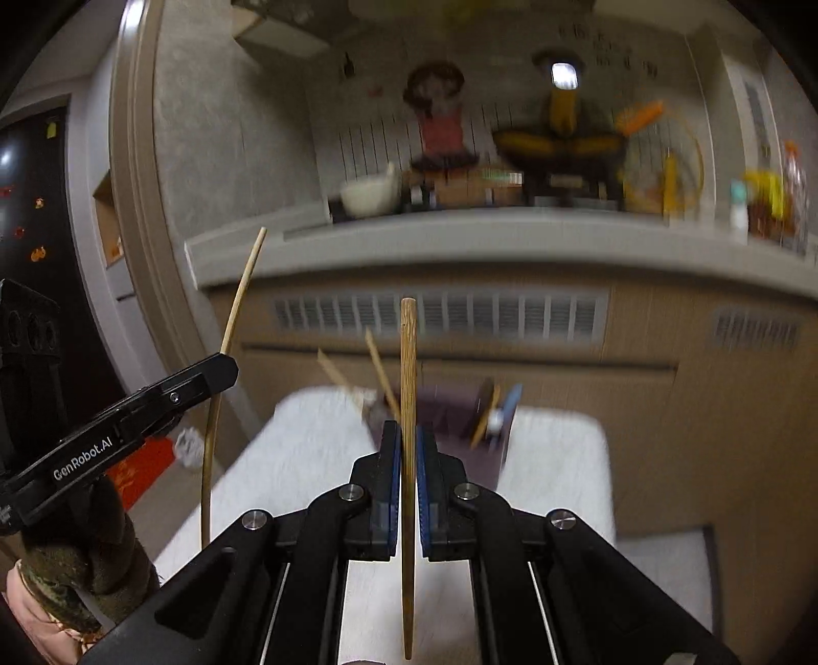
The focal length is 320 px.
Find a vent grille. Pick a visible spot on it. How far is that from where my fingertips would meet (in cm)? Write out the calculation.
Where the fingertips would meet: at (409, 433), depth ≈ 12.9 cm
Vent grille: at (543, 315), depth ≈ 41.6 cm
Ahead = object depth − fingertip depth = 41.6 − 12.9 = 28.7 cm
Right of the fingertips ≈ 19.3 cm
Down from the fingertips ≈ -8.1 cm
Straight-line distance = √(ahead² + right² + down²) = √(28.7² + 19.3² + (-8.1)²) = 35.5 cm
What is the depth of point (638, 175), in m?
0.635
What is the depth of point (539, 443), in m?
0.437
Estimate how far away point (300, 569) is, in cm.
5.1
